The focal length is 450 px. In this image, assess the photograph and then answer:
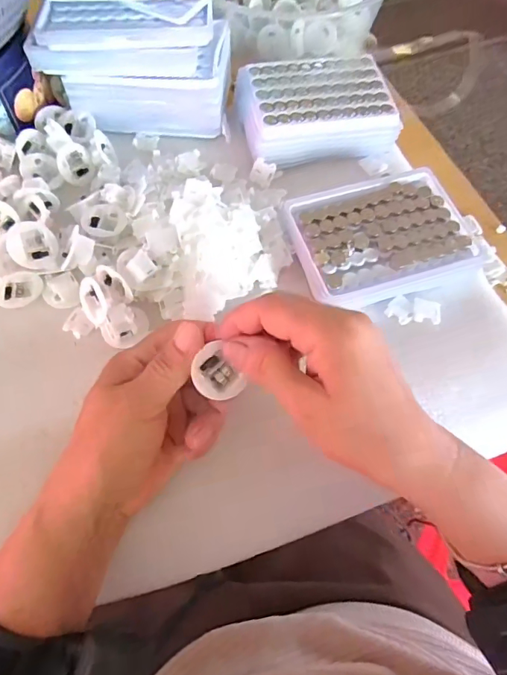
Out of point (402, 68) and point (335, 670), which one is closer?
point (335, 670)

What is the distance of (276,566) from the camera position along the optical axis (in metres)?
0.439

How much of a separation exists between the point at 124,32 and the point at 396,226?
253 mm

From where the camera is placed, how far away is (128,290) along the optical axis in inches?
12.67

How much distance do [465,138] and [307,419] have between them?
1.716m

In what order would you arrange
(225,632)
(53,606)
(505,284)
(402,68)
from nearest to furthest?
(53,606) < (225,632) < (505,284) < (402,68)

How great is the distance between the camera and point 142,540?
29.1cm

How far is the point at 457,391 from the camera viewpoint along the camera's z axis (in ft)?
1.087

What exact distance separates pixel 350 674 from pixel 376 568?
143 millimetres

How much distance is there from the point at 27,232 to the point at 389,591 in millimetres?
415

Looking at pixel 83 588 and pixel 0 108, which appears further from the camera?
pixel 0 108

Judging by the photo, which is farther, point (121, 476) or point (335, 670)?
point (335, 670)

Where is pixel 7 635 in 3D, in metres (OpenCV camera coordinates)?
(-0.118, 0.142, 0.217)

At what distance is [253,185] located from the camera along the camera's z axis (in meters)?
0.396

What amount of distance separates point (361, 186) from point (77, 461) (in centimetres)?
29.5

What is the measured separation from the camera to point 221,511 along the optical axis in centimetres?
30.3

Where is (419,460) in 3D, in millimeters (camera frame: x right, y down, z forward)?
(79, 58, 216)

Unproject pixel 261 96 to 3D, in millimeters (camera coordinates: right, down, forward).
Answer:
(7, -208, 393)

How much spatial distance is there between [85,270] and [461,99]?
1695mm

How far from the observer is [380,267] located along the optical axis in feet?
1.101

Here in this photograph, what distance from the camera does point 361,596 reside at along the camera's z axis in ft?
1.317

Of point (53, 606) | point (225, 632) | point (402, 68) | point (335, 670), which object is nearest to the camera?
point (53, 606)

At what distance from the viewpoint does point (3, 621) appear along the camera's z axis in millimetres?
220
